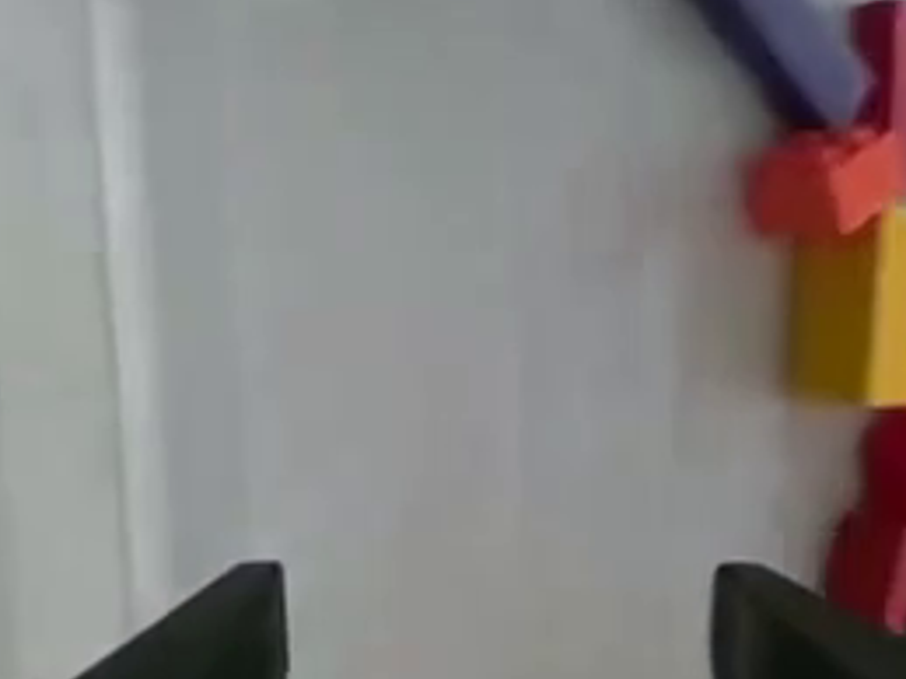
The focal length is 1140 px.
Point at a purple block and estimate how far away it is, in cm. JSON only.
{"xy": [785, 43], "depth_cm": 32.8}
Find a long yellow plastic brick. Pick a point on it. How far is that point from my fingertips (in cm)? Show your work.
Where the fingertips would meet: at (502, 625), depth ~ 10.9 cm
Long yellow plastic brick: at (862, 295), depth ~ 34.3 cm
Ahead = object depth - fingertip depth = 34.3 - 10.9 = 23.4 cm
Right of the fingertips ~ 13.1 cm
Down from the fingertips ~ -5.9 cm
Distance = sqrt(ahead**2 + right**2 + down**2) = sqrt(23.4**2 + 13.1**2 + (-5.9)**2) = 27.5 cm
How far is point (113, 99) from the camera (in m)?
0.237
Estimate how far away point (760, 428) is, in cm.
36.1
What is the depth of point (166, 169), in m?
0.245
